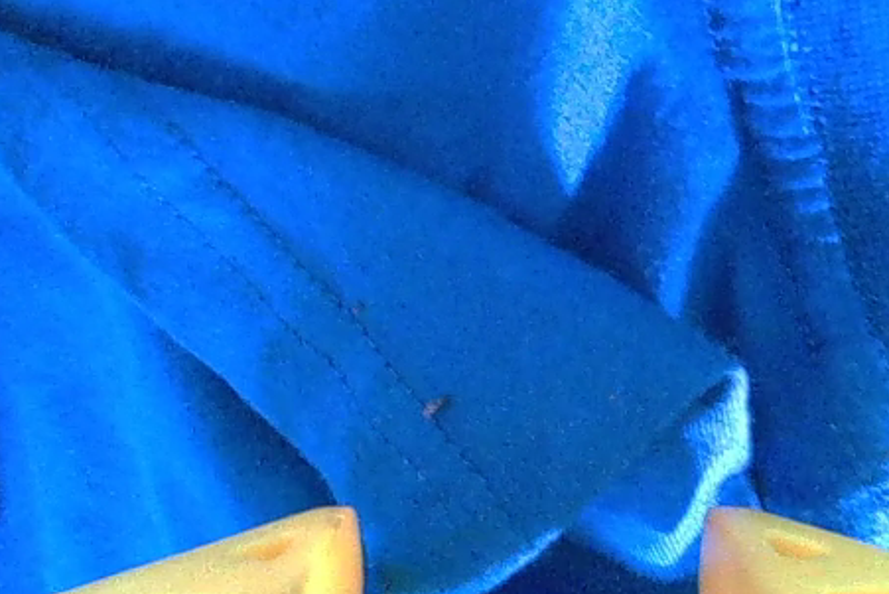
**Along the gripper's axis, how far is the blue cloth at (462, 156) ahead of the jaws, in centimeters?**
3 centimeters

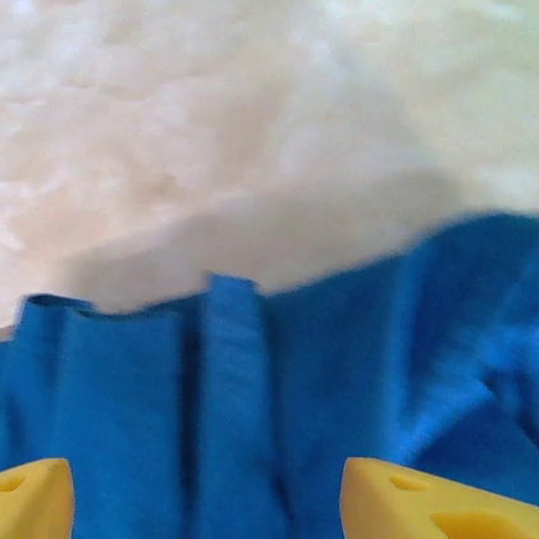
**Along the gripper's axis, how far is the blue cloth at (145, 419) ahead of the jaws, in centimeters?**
7 centimeters

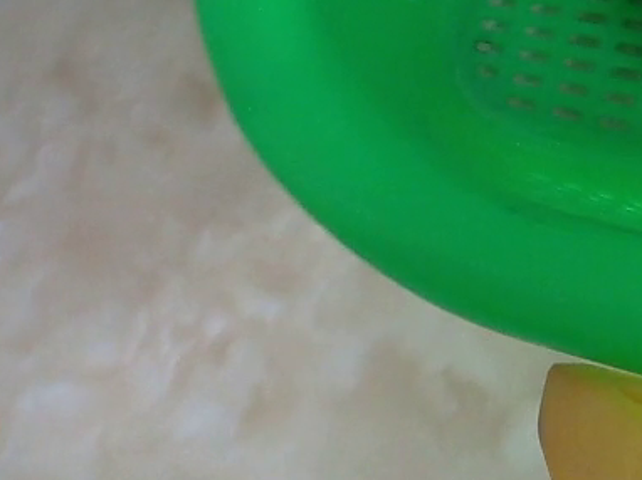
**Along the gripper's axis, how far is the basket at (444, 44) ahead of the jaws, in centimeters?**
9 centimeters

